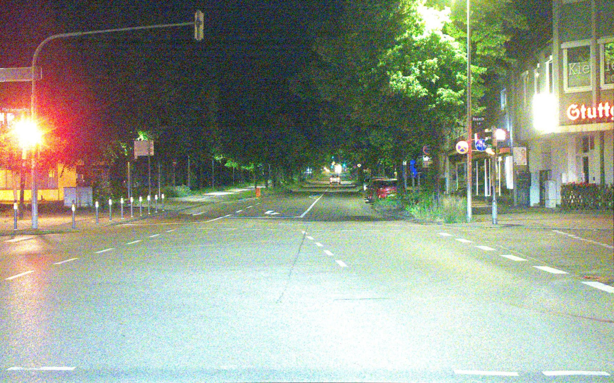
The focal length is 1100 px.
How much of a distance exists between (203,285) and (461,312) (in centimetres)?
439

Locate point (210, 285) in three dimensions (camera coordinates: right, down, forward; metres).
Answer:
(-1.32, 1.37, 15.34)

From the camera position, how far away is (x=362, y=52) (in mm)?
41939

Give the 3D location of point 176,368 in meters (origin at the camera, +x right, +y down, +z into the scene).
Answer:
(-1.01, 1.42, 8.67)

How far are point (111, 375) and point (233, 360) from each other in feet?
3.83

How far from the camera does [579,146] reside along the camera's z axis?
1822 inches

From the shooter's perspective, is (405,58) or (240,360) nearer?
(240,360)

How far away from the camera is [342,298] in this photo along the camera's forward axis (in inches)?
540

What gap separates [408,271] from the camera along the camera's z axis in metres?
18.1

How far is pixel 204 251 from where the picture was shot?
22329 millimetres

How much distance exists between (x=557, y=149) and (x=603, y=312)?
1553 inches

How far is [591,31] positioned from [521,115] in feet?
40.0

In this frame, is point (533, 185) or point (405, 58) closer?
point (405, 58)

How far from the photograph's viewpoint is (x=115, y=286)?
1499cm

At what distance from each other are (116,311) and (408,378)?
5031 mm

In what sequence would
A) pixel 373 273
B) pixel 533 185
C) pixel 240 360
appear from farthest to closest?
pixel 533 185
pixel 373 273
pixel 240 360

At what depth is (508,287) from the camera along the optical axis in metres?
15.7

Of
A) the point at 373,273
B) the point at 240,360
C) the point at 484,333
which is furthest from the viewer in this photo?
the point at 373,273

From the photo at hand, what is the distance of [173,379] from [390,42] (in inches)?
1305

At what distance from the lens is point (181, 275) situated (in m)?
16.8

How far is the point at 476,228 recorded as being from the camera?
33047 millimetres

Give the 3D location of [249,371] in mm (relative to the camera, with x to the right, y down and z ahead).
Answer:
(-425, 1412, 8430)
